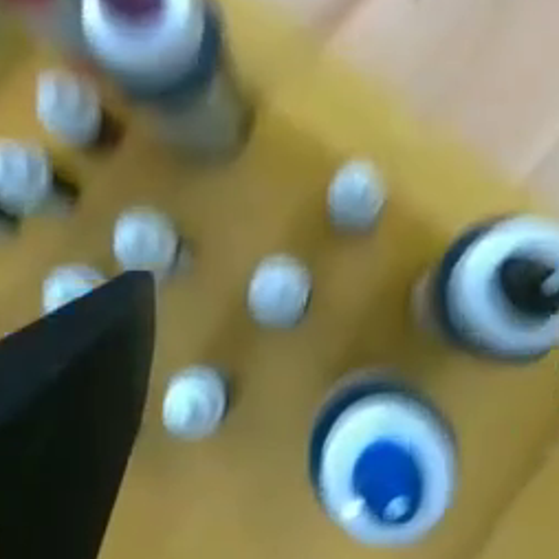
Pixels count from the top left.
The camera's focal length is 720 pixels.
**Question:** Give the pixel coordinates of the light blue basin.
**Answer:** No light blue basin in view

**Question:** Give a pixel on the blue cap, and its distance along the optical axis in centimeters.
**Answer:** (384, 461), 14.4 centimeters

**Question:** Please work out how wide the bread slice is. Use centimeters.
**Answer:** Not in the image

